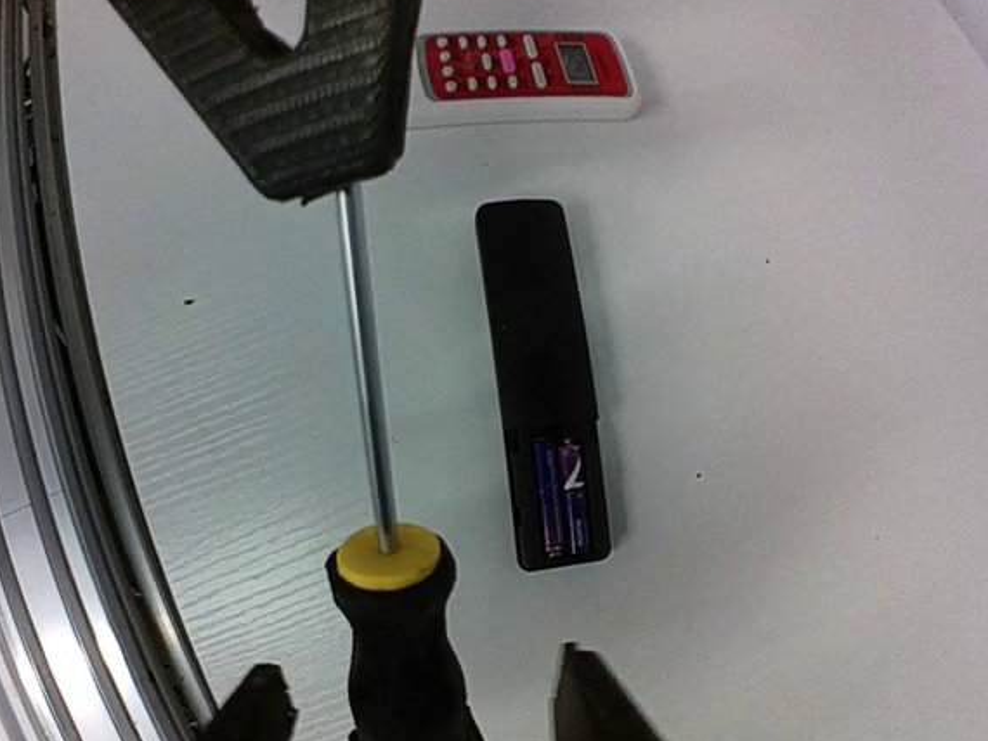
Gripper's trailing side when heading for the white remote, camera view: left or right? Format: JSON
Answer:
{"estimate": "left"}
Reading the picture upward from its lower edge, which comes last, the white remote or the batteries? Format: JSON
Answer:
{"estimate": "the white remote"}
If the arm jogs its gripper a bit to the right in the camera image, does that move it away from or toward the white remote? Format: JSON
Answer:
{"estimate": "toward"}
